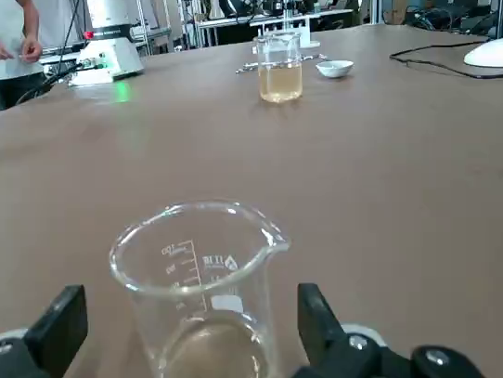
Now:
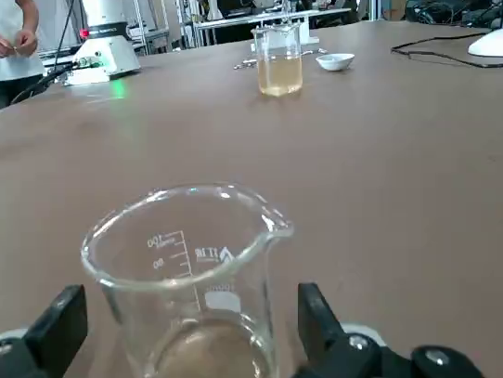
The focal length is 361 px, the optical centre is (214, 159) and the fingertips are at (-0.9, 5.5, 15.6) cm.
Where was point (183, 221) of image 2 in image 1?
[194, 232]
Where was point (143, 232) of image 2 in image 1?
[158, 242]
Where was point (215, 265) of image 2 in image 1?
[221, 272]
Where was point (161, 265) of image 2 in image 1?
[173, 270]
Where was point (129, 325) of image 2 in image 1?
[147, 323]
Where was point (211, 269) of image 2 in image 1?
[218, 278]
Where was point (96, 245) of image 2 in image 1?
[122, 255]
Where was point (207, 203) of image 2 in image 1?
[215, 218]
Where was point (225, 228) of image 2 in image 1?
[231, 239]
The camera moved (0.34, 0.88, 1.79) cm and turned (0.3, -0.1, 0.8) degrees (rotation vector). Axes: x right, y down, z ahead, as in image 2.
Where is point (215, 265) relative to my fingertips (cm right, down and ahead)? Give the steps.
In image 1: (221, 272)
Lens distortion: small
With the camera's turn undone = (221, 272) rotated by (-0.3, 0.1, -0.8) degrees = (223, 274)
Disparity in y = 274 - 265 = 9 px, too small to triangulate
Depth by eye ≈ 17.3 cm
Right of the camera = (x - centre x) × depth / focal length = (215 - 214) × 17.3 / 361 = 0.0 cm
Down from the camera = (y - centre y) × depth / focal length = (265 - 159) × 17.3 / 361 = 5.1 cm
Offset = (right, down, depth) - fingertips = (0.0, 5.1, 17.3) - (-0.9, 5.5, 15.6) = (0.9, -0.4, 1.7) cm
Between the fingers? no
